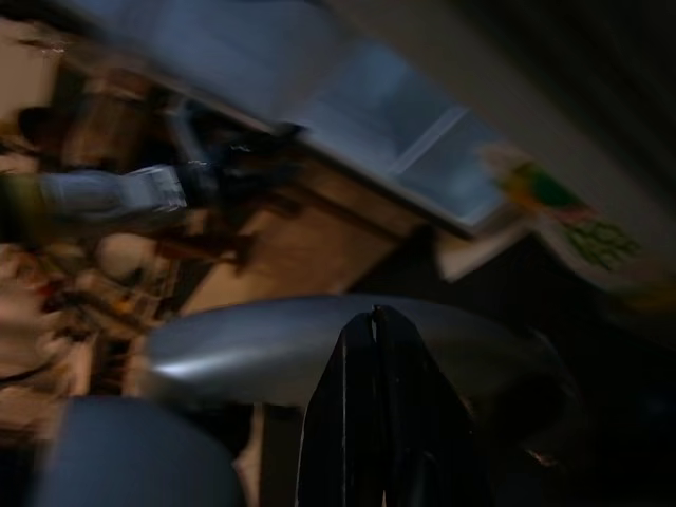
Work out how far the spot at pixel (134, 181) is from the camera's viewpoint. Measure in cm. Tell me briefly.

About 39.4cm.

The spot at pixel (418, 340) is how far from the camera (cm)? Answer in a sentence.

That's 8.8cm.

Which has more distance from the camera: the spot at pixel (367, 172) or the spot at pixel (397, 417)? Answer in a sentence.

The spot at pixel (367, 172) is the farther one.

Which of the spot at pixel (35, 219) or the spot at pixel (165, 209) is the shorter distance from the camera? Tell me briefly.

The spot at pixel (35, 219), by the look of it.

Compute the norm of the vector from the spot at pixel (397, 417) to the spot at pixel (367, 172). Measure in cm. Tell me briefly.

Straight line: 70.7cm.

